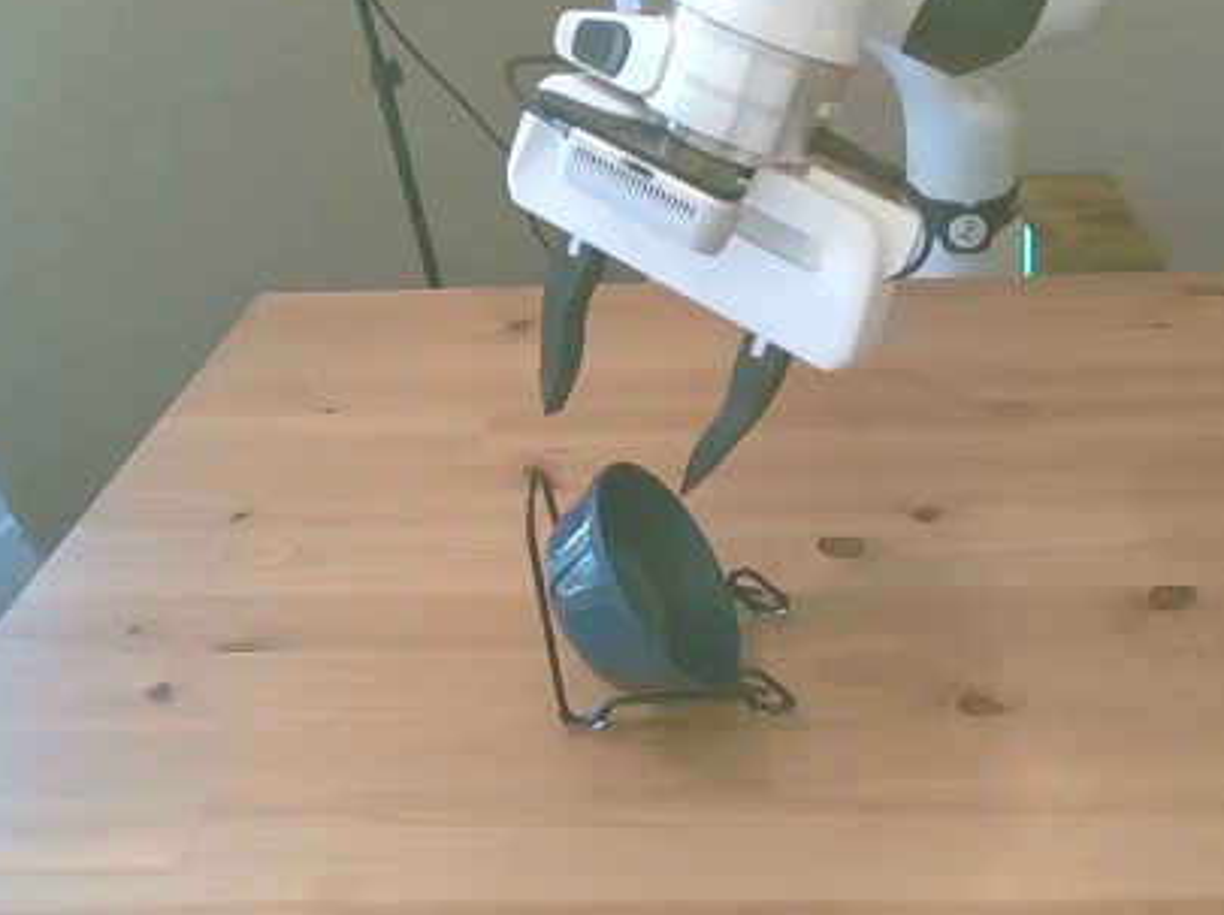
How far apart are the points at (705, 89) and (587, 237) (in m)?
0.12
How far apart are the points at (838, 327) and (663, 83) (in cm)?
13.0
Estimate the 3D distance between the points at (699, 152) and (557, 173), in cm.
8.8
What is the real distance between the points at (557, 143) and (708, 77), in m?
0.11
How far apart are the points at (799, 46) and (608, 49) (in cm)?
9.2
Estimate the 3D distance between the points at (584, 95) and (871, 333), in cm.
17.2
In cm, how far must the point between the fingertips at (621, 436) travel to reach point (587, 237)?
10.4
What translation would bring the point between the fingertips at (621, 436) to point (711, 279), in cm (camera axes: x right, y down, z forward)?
5.1, -7.6, -6.4
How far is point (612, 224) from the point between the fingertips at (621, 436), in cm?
11.3
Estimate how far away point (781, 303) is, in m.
0.53
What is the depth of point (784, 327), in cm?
53.5
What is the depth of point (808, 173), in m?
0.53
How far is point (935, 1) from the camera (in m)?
0.56
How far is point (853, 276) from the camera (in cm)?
51.5
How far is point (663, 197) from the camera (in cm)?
54.9
